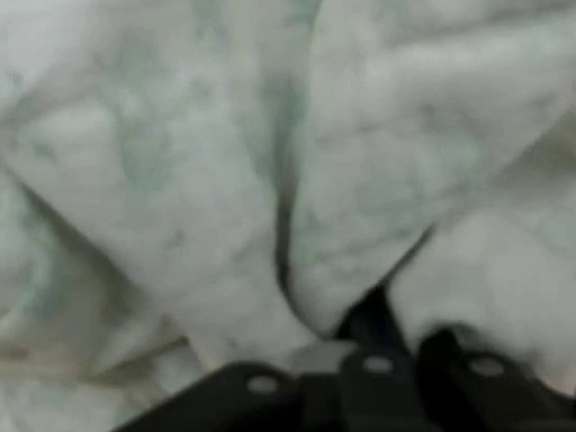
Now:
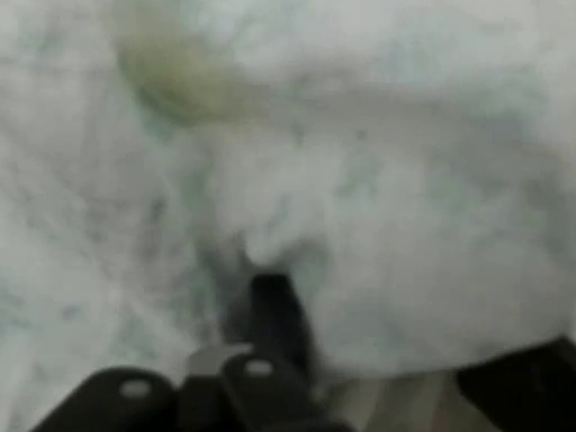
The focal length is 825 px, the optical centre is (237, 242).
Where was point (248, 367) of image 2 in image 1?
on the gripper
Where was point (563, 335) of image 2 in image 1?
on the gripper
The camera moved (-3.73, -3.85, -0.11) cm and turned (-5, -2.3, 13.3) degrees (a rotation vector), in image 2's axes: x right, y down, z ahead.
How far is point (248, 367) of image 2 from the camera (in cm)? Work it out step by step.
In image 1: it moves with the camera, so can't triangulate
Depth ~ 12.6 cm
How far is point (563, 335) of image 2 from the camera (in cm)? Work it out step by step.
In image 1: it moves with the camera, so can't triangulate
Depth ~ 14.1 cm
